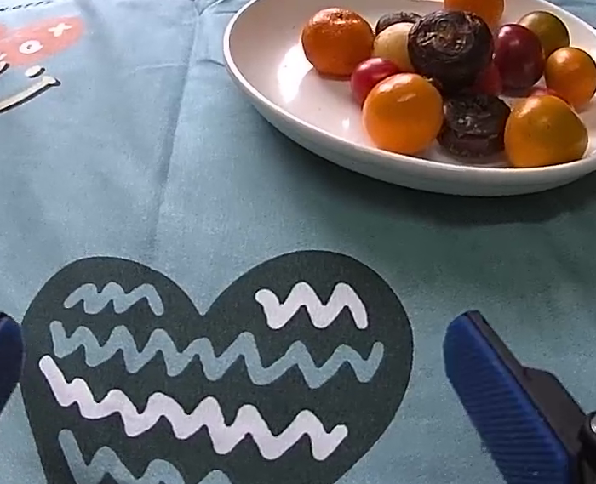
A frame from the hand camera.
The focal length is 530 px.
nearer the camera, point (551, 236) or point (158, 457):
point (158, 457)
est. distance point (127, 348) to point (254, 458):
0.063 metres
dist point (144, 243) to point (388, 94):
0.128 metres
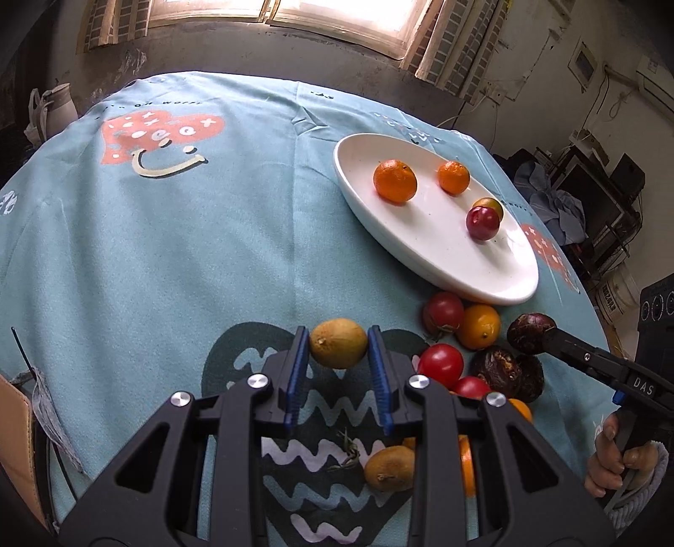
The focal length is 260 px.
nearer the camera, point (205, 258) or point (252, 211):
point (205, 258)
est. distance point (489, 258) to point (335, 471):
0.252 metres
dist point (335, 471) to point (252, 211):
0.176 metres
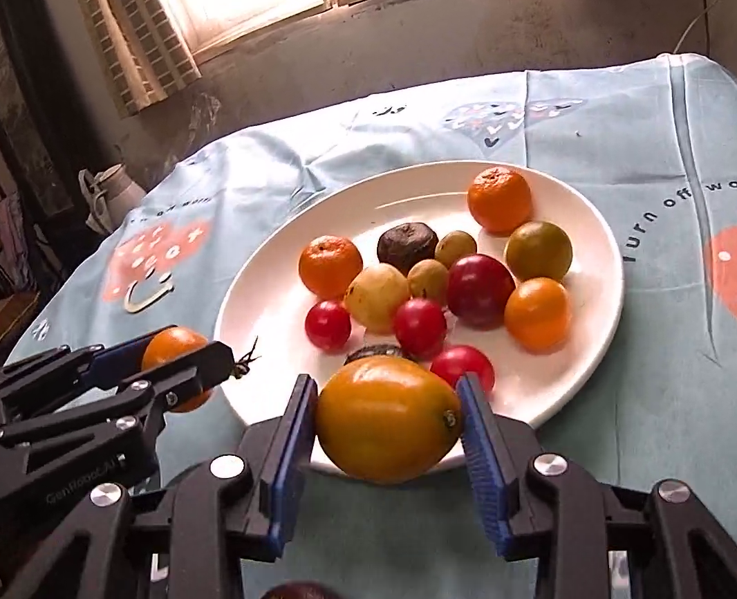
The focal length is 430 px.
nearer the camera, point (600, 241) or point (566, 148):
point (600, 241)
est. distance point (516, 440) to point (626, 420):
0.116 metres
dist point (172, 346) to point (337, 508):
0.109 metres
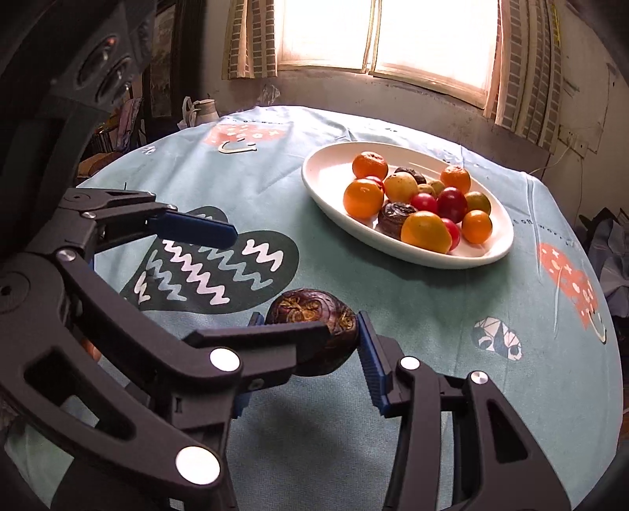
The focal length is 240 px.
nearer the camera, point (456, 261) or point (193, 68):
point (456, 261)
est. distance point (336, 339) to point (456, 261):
0.114 metres
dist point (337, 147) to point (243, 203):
0.153 metres
